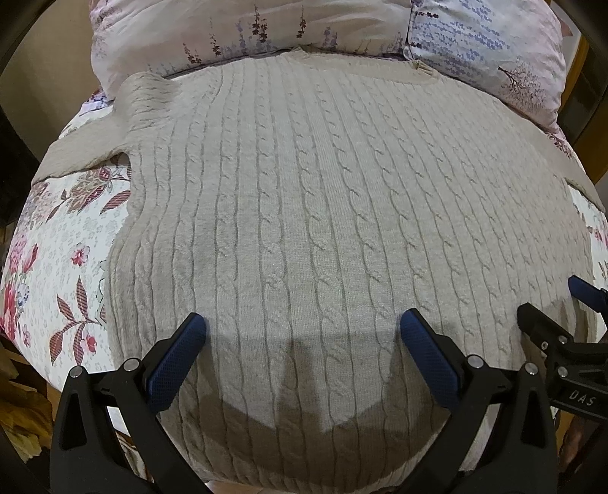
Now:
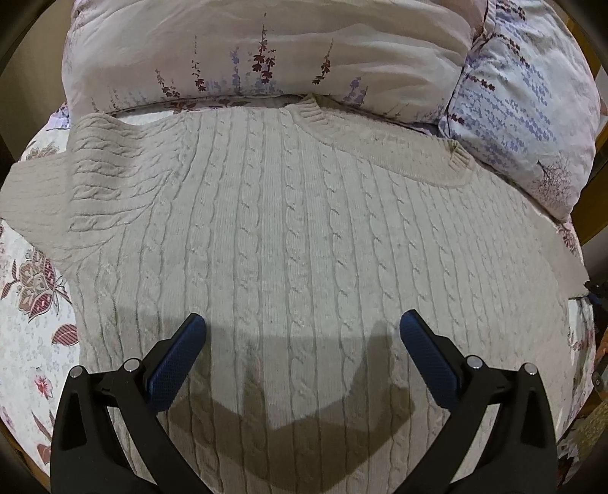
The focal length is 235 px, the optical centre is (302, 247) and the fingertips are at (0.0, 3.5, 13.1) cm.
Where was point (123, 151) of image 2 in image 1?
[167, 92]
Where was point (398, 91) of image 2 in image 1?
[360, 31]
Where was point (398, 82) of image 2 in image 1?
[358, 25]
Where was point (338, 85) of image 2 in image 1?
[315, 36]
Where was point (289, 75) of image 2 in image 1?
[279, 33]
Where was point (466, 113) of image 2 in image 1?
[421, 39]
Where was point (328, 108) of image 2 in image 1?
[312, 52]
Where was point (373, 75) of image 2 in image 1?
[338, 23]
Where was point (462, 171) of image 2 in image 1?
[427, 78]
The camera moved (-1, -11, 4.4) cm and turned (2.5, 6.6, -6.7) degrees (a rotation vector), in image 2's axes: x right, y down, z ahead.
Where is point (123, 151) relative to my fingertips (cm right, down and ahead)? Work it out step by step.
In image 1: (167, 92)
Lens distortion: too large to triangulate
Depth by eye ≈ 13.7 cm
Right of the camera ≈ -14.6 cm
Down from the camera ≈ -7.8 cm
From the fingertips = (right, down, depth) - fingertips = (-14.6, -7.8, 13.7) - (0.0, 3.5, 13.1) = (-14.6, -11.3, 0.6) cm
Would the fingertips close on that exact spot? no
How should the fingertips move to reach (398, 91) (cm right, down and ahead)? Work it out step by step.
In image 1: (360, 31)
Lens distortion: too large to triangulate
Depth by eye ≈ 18.0 cm
Right of the camera ≈ 9.5 cm
Down from the camera ≈ -15.4 cm
From the fingertips = (right, down, depth) - fingertips = (9.5, -15.4, 18.0) - (0.0, 3.5, 13.1) = (9.5, -18.9, 4.9) cm
Would the fingertips close on that exact spot? no
